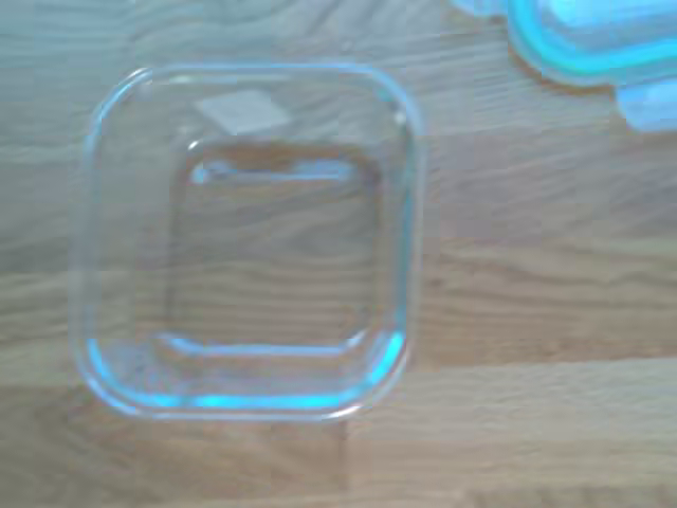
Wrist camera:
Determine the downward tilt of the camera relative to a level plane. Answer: 84 degrees.
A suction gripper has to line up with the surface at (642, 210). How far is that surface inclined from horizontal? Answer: 0 degrees.
